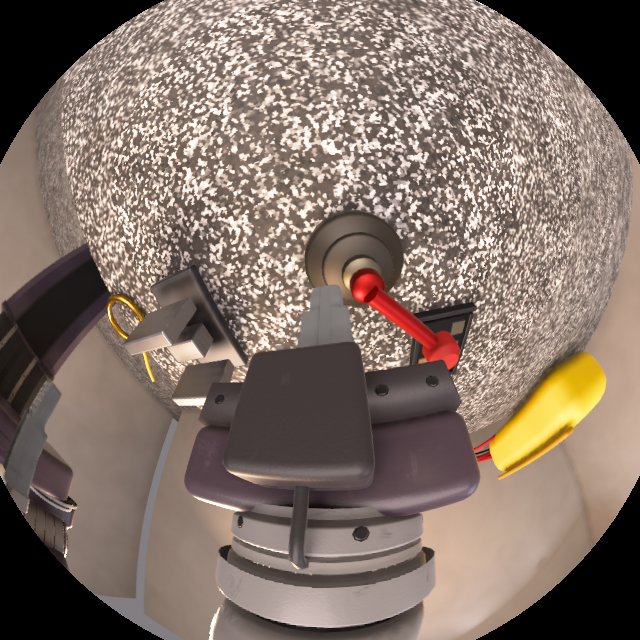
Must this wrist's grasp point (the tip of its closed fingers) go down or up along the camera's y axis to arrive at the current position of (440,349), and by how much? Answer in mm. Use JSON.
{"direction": "down", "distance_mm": 41}

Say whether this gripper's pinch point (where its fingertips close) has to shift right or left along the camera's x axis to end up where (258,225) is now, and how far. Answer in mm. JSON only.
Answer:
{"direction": "left", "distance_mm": 68}

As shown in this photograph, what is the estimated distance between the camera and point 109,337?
4.218 feet

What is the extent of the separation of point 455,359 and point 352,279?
0.13 meters

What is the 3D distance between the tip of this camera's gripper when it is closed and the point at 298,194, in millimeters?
112

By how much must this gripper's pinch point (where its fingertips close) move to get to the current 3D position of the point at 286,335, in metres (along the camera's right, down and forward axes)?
(-0.051, 0.034, 0.123)

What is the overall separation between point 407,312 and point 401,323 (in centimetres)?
1.0

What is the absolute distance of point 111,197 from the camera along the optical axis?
14.5 centimetres

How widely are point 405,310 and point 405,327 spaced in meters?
0.01

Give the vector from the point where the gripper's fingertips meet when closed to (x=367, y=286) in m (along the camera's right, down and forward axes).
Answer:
(0.029, -0.012, -0.001)

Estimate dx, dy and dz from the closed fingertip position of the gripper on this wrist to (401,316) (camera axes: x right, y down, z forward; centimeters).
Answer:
(5.7, 1.1, 0.2)

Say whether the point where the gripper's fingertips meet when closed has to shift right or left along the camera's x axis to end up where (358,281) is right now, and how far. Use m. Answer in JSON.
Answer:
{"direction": "right", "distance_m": 0.022}

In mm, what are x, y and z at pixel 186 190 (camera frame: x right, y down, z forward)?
(-139, -135, 164)

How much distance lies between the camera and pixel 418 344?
0.919 feet

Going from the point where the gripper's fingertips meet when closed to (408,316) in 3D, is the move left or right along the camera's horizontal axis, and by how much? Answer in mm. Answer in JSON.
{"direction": "right", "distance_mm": 65}

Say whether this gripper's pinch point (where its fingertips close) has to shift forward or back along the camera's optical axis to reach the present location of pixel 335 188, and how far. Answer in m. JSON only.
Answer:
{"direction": "forward", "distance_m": 0.019}

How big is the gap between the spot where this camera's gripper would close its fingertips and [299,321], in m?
0.12

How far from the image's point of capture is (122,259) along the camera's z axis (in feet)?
0.65

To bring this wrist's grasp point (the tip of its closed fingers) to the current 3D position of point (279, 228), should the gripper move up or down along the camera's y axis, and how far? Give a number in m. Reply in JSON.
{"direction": "up", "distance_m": 0.078}

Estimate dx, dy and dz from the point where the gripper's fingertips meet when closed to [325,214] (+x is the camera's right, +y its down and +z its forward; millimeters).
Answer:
(-1, -90, 35)
